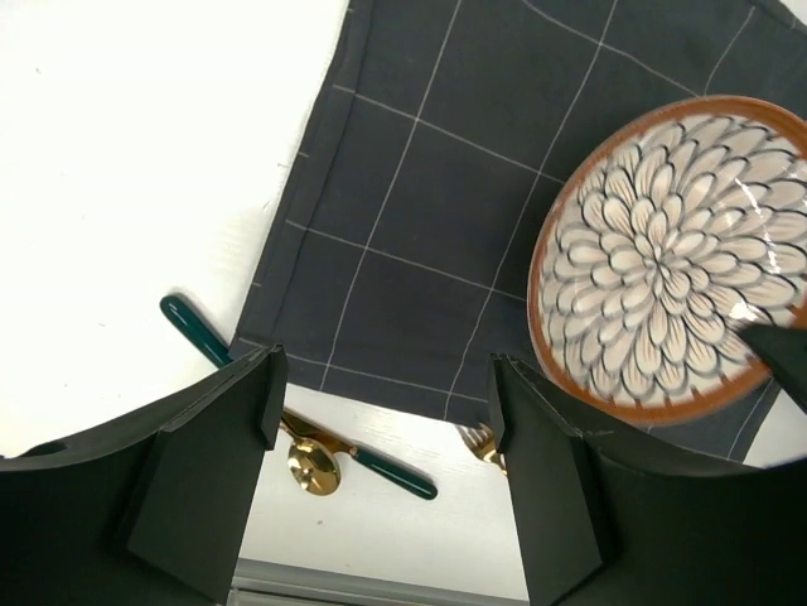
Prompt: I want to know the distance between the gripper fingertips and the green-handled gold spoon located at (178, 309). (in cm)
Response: Right now, the green-handled gold spoon located at (178, 309) is 21.9 cm from the gripper tips.

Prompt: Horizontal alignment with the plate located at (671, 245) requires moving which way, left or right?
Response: To center on the plate located at (671, 245), the arm must translate right.

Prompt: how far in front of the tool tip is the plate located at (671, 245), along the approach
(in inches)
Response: Measured along the approach axis, the fingertips are short of the plate located at (671, 245) by 5.9 in.

